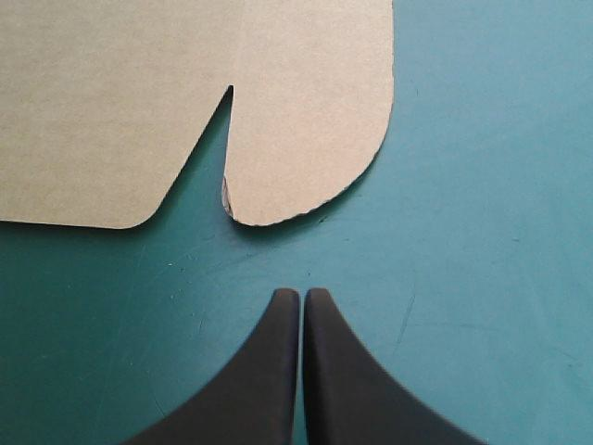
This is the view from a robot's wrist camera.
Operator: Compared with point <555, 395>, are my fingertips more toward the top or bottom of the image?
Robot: top
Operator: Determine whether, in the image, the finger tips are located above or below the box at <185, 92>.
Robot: below
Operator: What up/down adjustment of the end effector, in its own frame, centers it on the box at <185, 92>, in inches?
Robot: up: 1.6
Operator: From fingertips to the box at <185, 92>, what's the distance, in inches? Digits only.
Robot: 6.6
